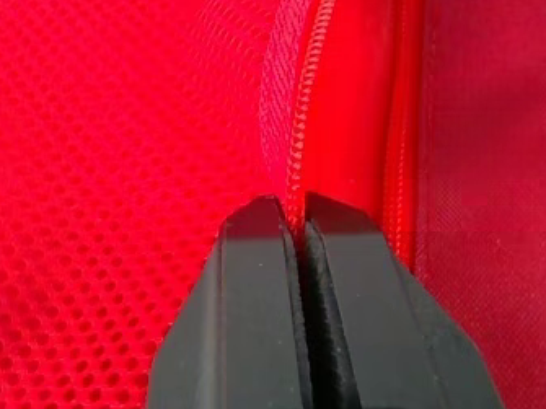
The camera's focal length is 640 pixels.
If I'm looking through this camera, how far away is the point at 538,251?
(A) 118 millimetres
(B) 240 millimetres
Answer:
(A) 118 millimetres
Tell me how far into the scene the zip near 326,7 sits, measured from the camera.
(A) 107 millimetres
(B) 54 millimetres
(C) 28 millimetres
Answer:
(A) 107 millimetres
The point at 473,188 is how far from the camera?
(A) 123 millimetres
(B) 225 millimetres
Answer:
(A) 123 millimetres
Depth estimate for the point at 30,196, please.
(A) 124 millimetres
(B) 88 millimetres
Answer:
(A) 124 millimetres
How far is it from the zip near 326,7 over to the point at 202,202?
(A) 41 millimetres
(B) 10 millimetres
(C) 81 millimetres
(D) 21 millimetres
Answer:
(A) 41 millimetres
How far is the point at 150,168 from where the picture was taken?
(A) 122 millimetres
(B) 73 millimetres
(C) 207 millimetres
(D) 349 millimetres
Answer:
(A) 122 millimetres
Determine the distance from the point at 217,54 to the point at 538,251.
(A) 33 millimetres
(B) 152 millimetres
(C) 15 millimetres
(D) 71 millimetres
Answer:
(D) 71 millimetres
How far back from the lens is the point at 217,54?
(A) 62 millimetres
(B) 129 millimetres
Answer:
(B) 129 millimetres
